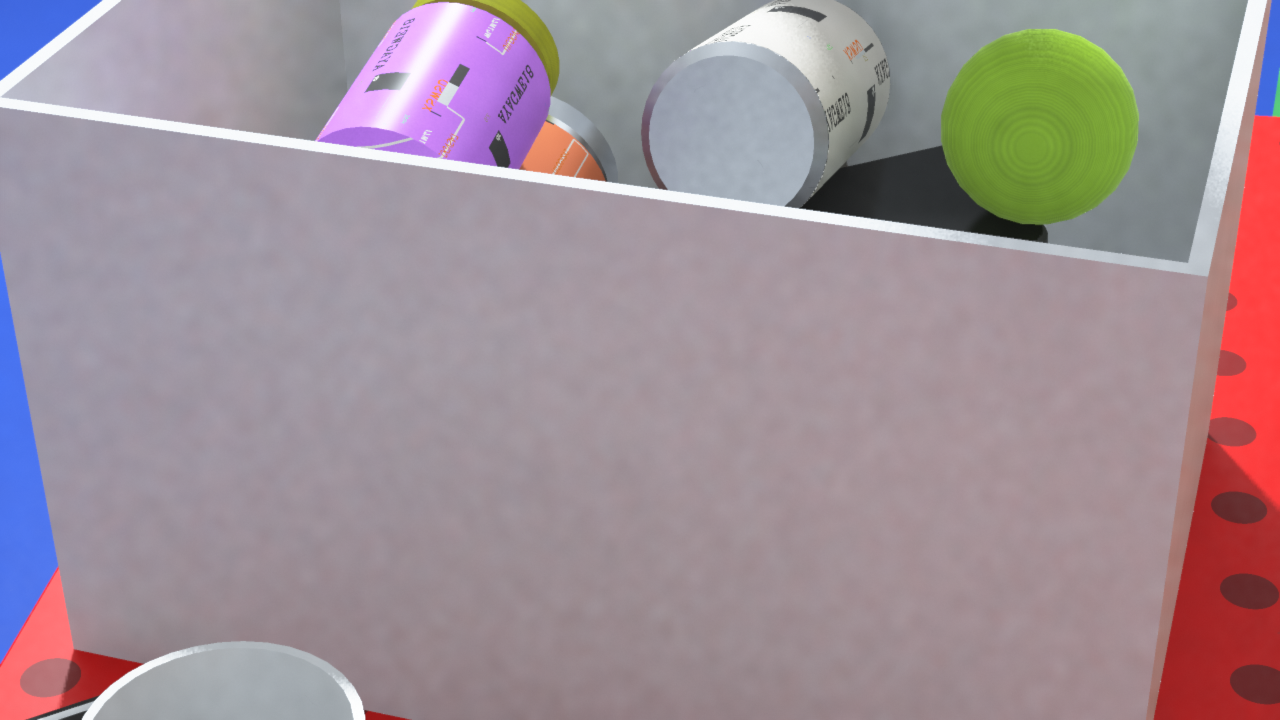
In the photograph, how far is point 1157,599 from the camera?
2.219ft

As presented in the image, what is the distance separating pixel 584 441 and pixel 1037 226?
0.191 metres

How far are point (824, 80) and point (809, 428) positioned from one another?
0.155 meters

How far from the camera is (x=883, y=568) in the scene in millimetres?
702

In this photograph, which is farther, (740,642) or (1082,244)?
(1082,244)

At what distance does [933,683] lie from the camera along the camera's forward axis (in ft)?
2.359

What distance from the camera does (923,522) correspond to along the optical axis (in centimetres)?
68.8

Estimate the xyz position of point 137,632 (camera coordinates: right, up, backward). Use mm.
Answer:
(-180, -98, -819)

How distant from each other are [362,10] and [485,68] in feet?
0.673

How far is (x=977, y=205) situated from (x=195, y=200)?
0.277 meters

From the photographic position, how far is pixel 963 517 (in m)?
0.683

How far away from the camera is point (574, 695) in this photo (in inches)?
30.28

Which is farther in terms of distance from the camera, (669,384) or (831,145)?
(831,145)

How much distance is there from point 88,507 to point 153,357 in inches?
3.00

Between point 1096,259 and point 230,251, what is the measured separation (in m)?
0.269

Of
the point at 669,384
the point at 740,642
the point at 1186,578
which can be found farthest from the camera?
the point at 1186,578

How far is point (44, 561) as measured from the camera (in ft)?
7.657

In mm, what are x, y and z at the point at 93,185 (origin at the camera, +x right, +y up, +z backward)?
(-172, 55, -719)

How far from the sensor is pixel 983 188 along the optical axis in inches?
30.48

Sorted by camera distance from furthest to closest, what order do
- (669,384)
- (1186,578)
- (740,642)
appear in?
(1186,578) → (740,642) → (669,384)

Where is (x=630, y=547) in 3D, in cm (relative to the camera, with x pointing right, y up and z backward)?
(-0.3, -6.0, -72.8)

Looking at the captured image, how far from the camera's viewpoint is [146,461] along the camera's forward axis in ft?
2.538
